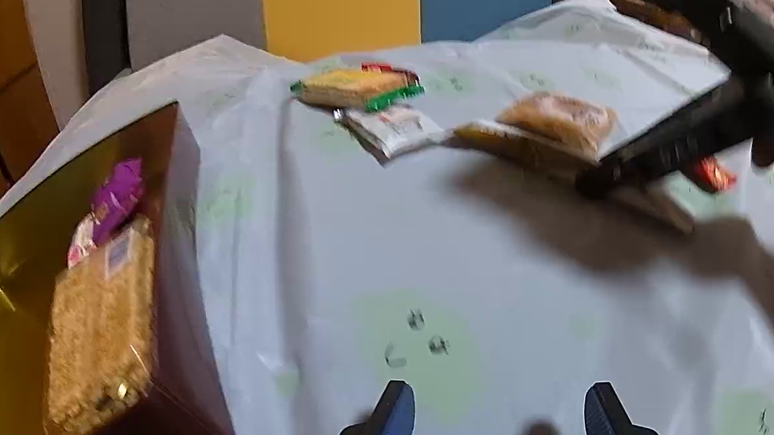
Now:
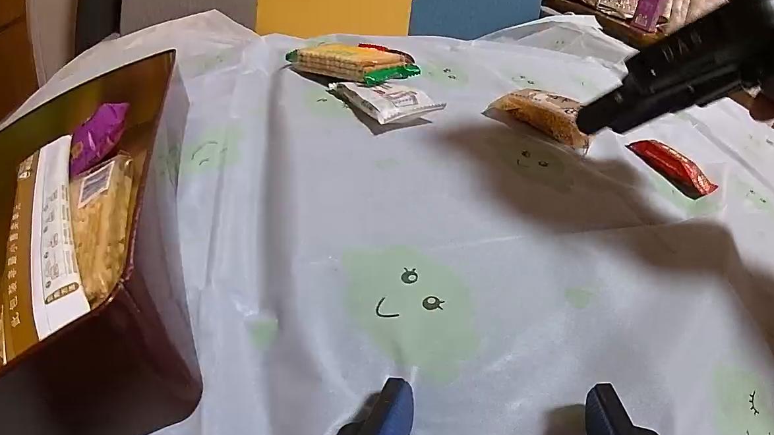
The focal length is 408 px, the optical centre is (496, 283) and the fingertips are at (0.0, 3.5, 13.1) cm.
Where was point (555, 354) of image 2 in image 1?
[557, 389]
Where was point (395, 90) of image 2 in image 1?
[399, 116]
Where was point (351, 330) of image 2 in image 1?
[362, 377]
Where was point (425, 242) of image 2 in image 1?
[432, 282]
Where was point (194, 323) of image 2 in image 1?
[223, 380]
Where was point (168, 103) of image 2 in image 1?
[174, 170]
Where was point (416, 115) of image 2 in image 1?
[421, 141]
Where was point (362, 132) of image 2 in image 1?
[370, 167]
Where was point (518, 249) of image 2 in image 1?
[523, 281]
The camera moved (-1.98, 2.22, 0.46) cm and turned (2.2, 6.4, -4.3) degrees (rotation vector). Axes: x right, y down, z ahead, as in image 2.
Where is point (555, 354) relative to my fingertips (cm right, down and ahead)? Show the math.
Same point in image 1: (557, 389)
Lens distortion: small
Corrected for the turn = (557, 389) rotated by (-2.2, -6.4, 4.3) degrees = (503, 407)
Parallax in y = 407 − 354 = 53 px
Pixels from centre = 407 − 283 = 124 px
Depth = (focal length × move down − pixels from centre × move ahead) / parallax = (408 × 2.22 − 124 × 0.46) / 53 = (905.76 − 57.04) / 53 = 848.72 / 53 = 16.0 cm
Right of the camera = (x − centre x) × depth / focal length = (555 − 496) × 16.0 / 408 = 2.3 cm
Down from the camera = (y − centre y) × depth / focal length = (354 − 283) × 16.0 / 408 = 2.8 cm
Offset = (right, down, depth) − fingertips = (2.3, 2.8, 16.0) − (0.0, 3.5, 13.1) = (2.3, -0.7, 2.9) cm
Would closing now pinch that exact spot? no
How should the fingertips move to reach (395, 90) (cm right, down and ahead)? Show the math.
Same point in image 1: (399, 116)
Lens distortion: too large to triangulate
Depth by eye ≈ 26.2 cm
Right of the camera ≈ -7.2 cm
Down from the camera ≈ -13.8 cm
Offset = (right, down, depth) − fingertips = (-7.2, -13.8, 26.2) − (0.0, 3.5, 13.1) = (-7.2, -17.3, 13.1) cm
Would closing now pinch that exact spot? no
